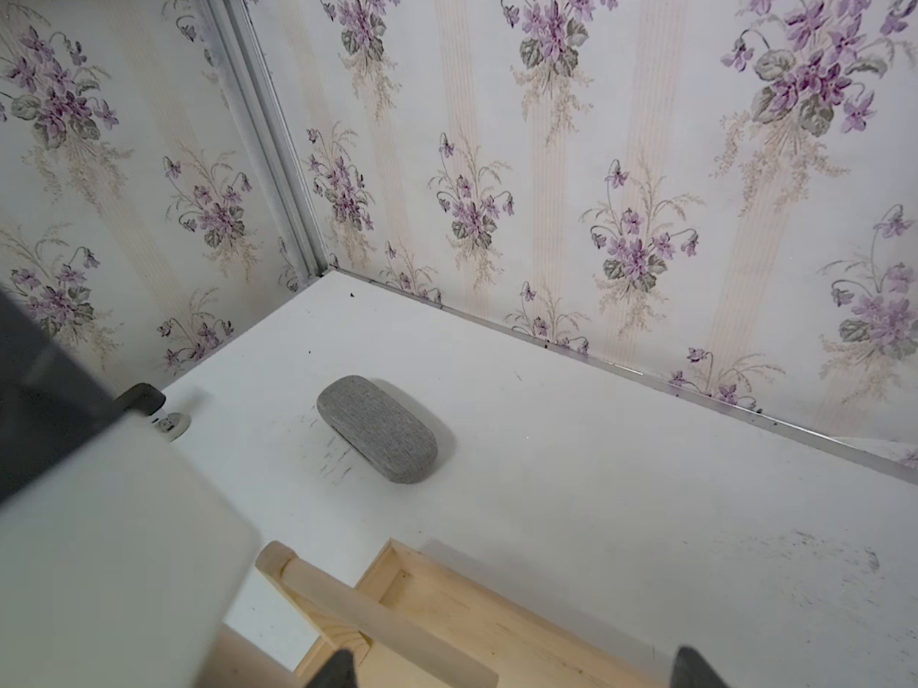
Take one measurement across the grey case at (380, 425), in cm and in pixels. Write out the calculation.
Actual size ≈ 6.0 cm
Endpoints: (357, 450), (400, 405)
Apparent size = √((400 − 357)² + (450 − 405)²) = 62 px
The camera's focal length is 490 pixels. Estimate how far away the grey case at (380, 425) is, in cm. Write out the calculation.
Depth = focal length × actual size ÷ apparent size = 490 × 6.0 ÷ 62 = 47.4 cm
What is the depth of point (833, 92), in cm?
36.8
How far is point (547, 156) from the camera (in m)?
0.518
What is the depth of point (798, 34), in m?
0.360
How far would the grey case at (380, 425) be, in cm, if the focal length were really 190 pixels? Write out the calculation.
Depth = focal length × actual size ÷ apparent size = 190 × 6.0 ÷ 62 = 18.4 cm
